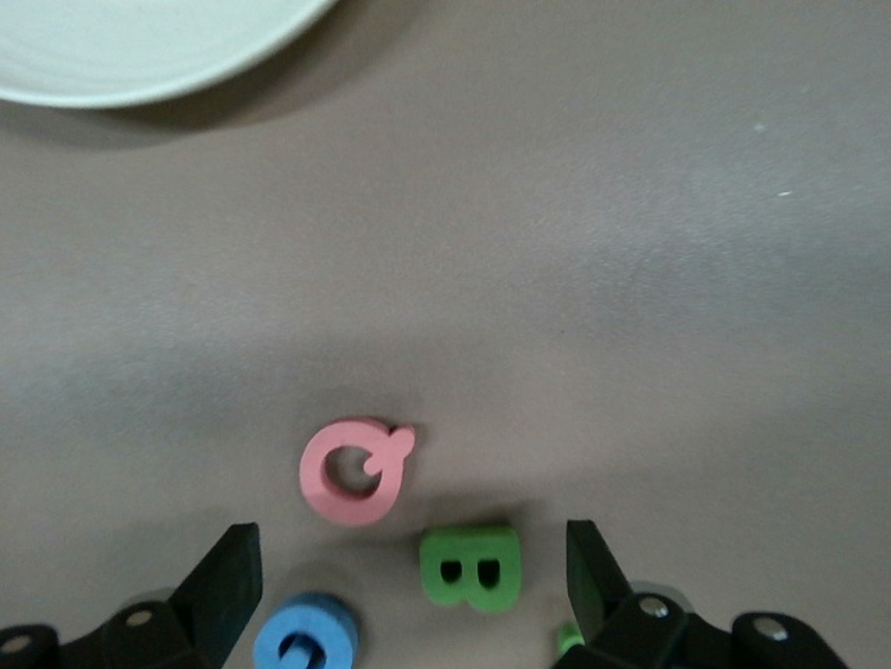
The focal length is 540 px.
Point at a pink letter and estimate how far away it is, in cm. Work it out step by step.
Location: (387, 446)
Edges: (334, 522), (368, 420)
Size in pixels = sqrt((368 - 334)**2 + (522 - 420)**2) = 108 px
Actual size ~ 3.5 cm
Distance = focal length * actual size / size in pixels = 540 * 3.5 / 108 = 17.5 cm
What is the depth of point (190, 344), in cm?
17.5
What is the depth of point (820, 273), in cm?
16.8
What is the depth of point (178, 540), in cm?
17.7
